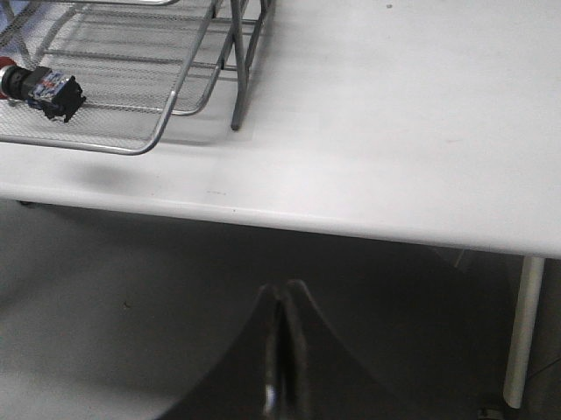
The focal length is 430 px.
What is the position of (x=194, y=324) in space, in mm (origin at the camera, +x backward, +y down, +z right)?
(-1148, 330, -222)

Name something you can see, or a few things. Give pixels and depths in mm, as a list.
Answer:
- rack [188, 97]: 525 mm

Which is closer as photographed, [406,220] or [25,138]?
[25,138]

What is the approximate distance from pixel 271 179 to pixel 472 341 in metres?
0.852

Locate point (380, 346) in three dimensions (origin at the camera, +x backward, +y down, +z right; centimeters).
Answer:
(-106.3, 36.0, 25.2)

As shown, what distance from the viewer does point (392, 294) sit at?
3.722ft

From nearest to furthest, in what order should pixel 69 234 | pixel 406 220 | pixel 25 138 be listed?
pixel 25 138 → pixel 406 220 → pixel 69 234

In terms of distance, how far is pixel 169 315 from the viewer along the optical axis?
1165mm

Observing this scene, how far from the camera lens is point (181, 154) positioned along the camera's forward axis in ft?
1.586

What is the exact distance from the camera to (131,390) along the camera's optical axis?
1061 mm

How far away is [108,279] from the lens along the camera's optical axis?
1.236 metres

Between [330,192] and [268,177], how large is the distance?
2.65 inches

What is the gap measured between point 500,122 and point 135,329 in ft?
3.306

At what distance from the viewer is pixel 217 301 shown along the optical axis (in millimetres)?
1177

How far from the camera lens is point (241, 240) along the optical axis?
4.150ft

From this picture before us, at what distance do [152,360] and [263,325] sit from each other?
3.693 feet

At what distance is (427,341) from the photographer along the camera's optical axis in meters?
1.064

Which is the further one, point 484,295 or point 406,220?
point 484,295
